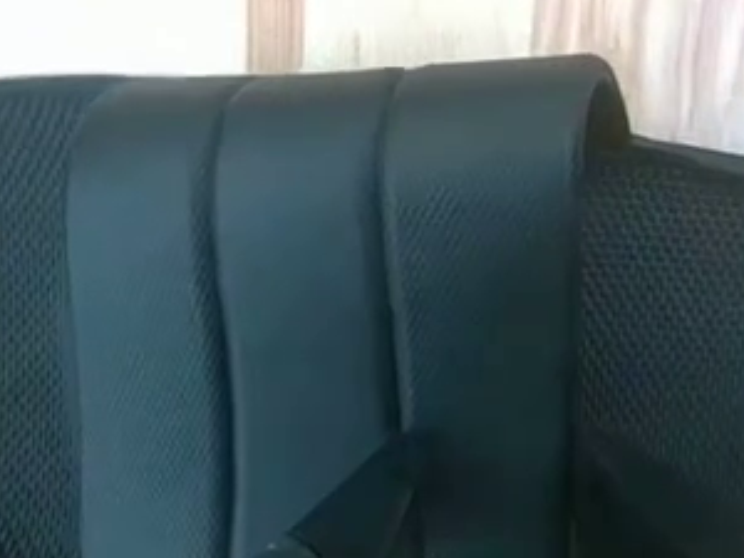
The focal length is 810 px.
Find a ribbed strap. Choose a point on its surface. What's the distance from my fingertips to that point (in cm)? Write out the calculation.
Where the fingertips would meet: pixel (505, 455), depth ≈ 10.9 cm
Ribbed strap: pixel (328, 288), depth ≈ 11.2 cm
Ahead = object depth − fingertip depth = 11.2 − 10.9 = 0.3 cm
Right of the fingertips ≈ -2.4 cm
Down from the fingertips ≈ -2.3 cm
Straight-line distance = √(ahead² + right² + down²) = √(0.3² + (-2.4)² + (-2.3)²) = 3.3 cm
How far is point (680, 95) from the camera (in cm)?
14.1
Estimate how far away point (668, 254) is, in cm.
11.6
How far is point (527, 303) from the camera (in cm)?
10.6
